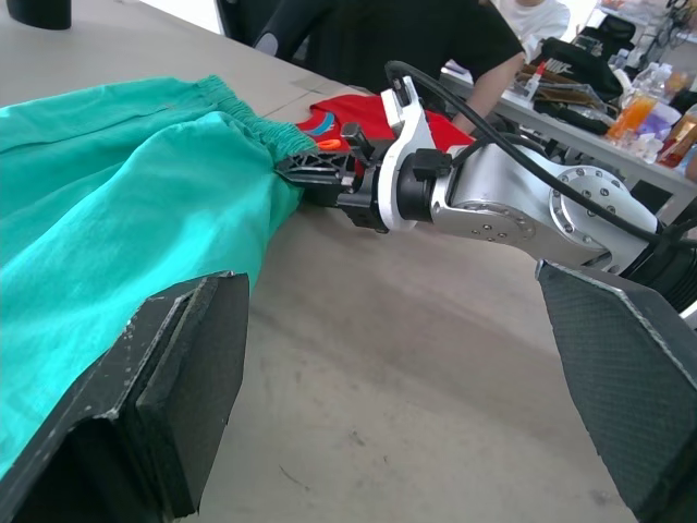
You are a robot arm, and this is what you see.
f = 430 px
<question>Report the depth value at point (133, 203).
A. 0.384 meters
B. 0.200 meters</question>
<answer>B</answer>
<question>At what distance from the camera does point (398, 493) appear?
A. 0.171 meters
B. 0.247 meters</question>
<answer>A</answer>
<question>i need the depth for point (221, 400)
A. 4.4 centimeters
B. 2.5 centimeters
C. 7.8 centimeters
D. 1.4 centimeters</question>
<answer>C</answer>
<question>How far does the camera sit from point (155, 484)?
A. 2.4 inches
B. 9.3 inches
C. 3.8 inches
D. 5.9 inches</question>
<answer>A</answer>
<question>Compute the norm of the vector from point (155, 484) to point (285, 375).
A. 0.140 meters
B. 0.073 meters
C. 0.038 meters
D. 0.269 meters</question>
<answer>A</answer>
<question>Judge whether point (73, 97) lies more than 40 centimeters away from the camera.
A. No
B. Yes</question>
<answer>A</answer>
